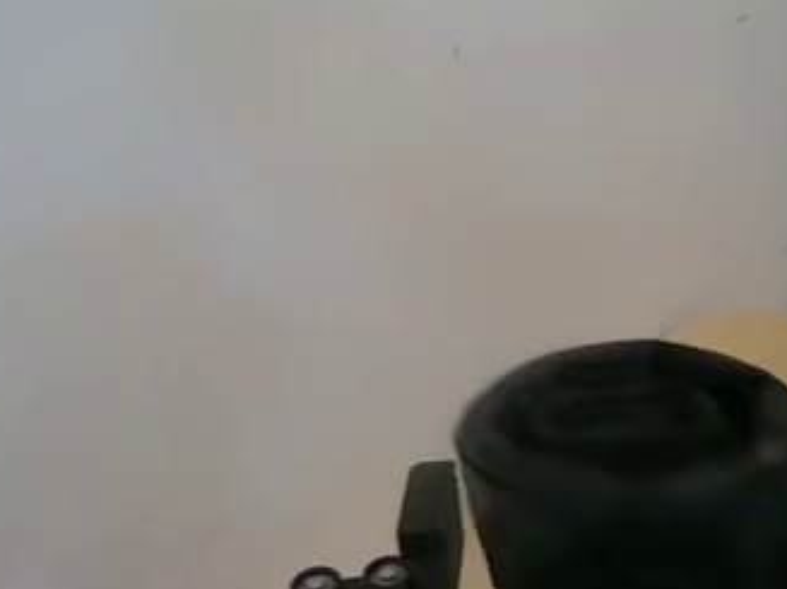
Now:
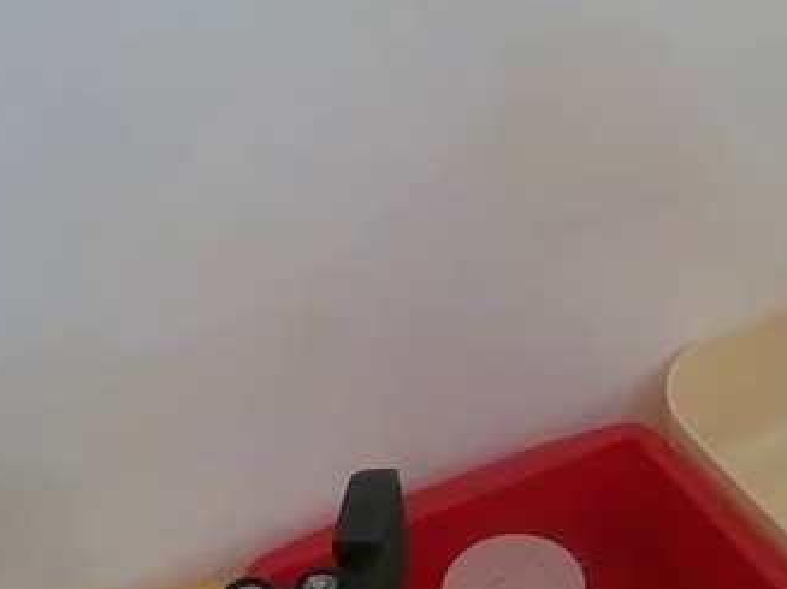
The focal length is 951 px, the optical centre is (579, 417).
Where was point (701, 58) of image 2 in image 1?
[191, 357]
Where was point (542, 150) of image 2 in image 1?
[19, 526]
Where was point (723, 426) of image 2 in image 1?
out of view
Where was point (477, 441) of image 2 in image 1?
out of view
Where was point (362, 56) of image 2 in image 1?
out of view
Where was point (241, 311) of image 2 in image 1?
out of view
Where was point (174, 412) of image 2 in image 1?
out of view
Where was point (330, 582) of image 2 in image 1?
on the gripper
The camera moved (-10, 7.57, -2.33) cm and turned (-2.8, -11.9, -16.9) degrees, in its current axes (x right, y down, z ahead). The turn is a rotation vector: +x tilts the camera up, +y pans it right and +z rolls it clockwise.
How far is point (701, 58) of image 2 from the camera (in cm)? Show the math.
Match in image 1: (191, 357)
Lens distortion: small
Without the rotation = (191, 357) rotated by (2.8, 11.9, 16.9) degrees = (440, 239)
Disparity in x = 440 - 701 = -261 px
Pixels from centre = 440 - 579 = -139 px
Depth = (focal length * move right - pixels from centre * move ahead) / disparity = (951 * (-10) - (-139) * (-2.33)) / (-261) = (-9510 - 323.87) / (-261) = -9833.87 / (-261) = 37.7 cm
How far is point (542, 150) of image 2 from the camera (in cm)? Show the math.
Match in image 1: (19, 526)
Lens distortion: small
Without the rotation = (19, 526) rotated by (2.8, 11.9, 16.9) degrees = (257, 347)
Disparity in x = 257 - 542 = -285 px
Pixels from centre = 257 - 579 = -322 px
Depth = (focal length * move right - pixels from centre * move ahead) / disparity = (951 * (-10) - (-322) * (-2.33)) / (-285) = (-9510 - 750.26) / (-285) = -10260.26 / (-285) = 36.0 cm
